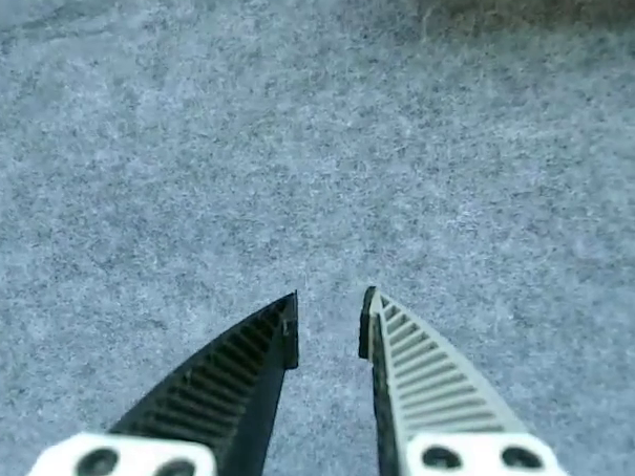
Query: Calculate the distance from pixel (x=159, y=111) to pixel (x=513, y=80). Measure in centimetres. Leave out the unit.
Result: 12.4
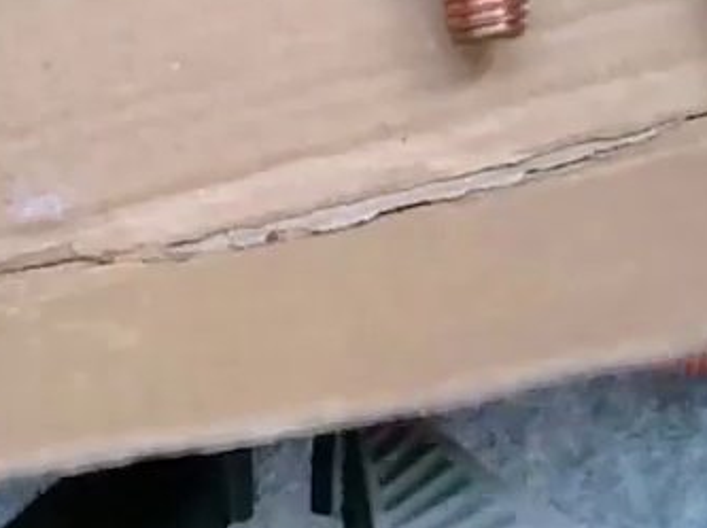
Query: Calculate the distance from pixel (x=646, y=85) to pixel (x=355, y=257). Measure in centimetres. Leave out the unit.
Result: 4.3
